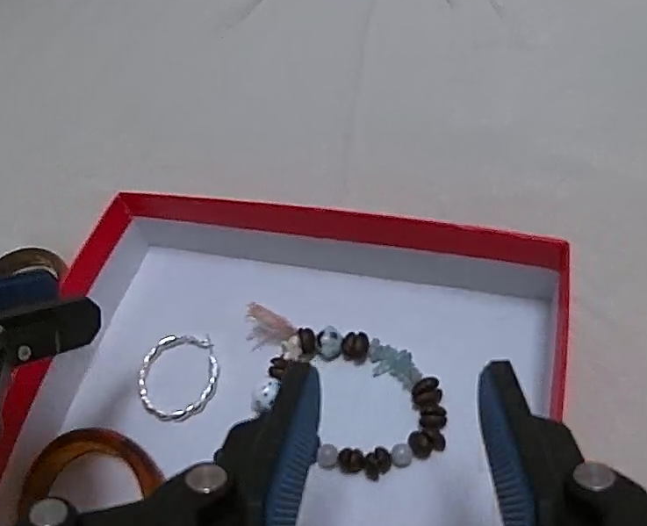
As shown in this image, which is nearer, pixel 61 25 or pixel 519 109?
pixel 519 109

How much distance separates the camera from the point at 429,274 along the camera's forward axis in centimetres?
20.9

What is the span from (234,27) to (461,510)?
0.382 metres

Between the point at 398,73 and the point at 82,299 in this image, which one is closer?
the point at 82,299

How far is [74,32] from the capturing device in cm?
48.0

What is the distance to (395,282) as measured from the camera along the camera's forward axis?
218mm

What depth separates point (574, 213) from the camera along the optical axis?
9.09 inches

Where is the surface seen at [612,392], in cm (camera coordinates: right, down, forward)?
(10.6, 5.0, 17.6)

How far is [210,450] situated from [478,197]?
6.50 inches

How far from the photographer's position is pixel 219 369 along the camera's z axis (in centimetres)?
21.3

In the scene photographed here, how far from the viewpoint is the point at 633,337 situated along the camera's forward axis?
0.187 metres

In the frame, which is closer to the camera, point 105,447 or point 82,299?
point 82,299

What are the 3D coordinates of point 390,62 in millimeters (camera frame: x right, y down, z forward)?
(41, -130, 331)

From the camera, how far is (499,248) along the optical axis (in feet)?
0.608

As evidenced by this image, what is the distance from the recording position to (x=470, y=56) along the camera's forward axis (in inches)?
12.75

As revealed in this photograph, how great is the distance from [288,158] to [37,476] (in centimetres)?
20.4

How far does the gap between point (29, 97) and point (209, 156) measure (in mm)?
237
